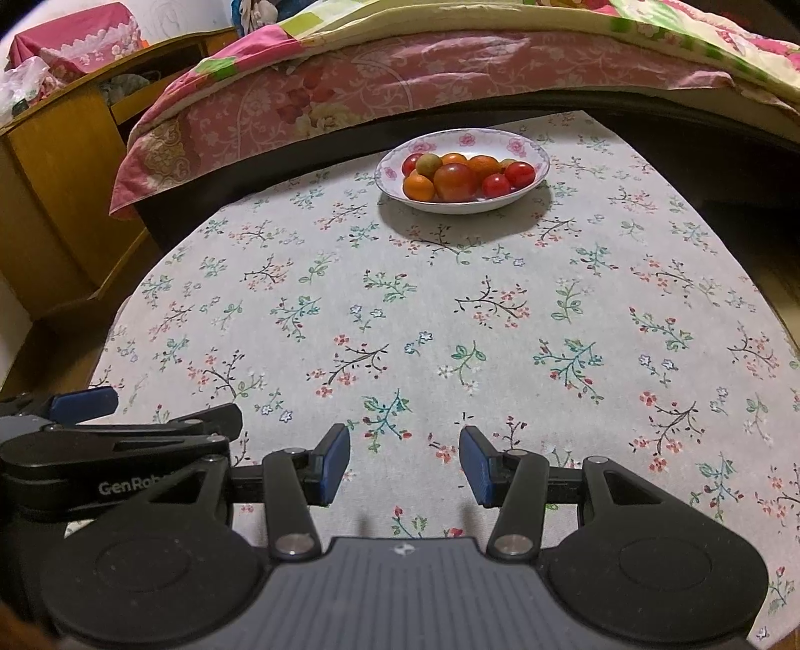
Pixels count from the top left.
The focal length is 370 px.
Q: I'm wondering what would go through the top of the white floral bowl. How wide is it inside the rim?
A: approx. 17 centimetres
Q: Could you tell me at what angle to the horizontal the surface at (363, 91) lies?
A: approx. 61°
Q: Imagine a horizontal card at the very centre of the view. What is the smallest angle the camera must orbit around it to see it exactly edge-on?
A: approx. 49°
